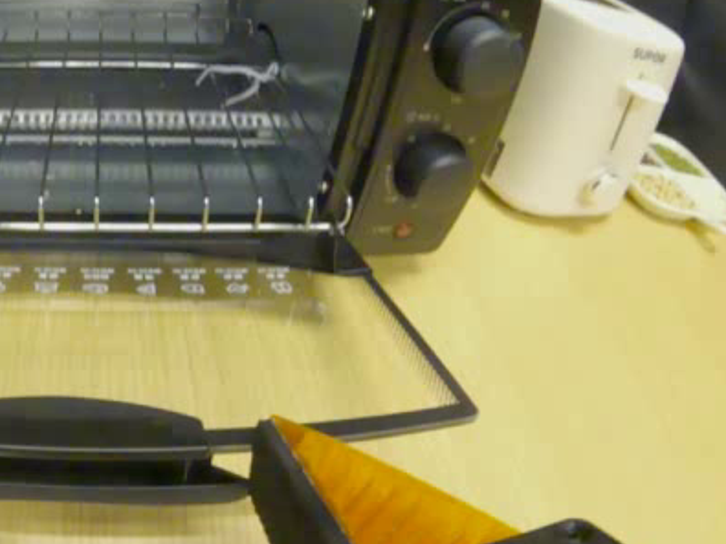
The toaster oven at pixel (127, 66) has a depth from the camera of 0.35 m.
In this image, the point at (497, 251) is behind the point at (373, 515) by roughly 0.26 m.
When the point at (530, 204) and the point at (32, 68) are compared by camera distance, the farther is the point at (530, 204).
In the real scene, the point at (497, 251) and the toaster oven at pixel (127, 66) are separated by 0.27 m, point to point.
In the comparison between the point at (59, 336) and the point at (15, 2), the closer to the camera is the point at (59, 336).
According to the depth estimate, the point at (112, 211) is 0.25 m from the camera.
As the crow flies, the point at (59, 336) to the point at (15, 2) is 0.27 m.
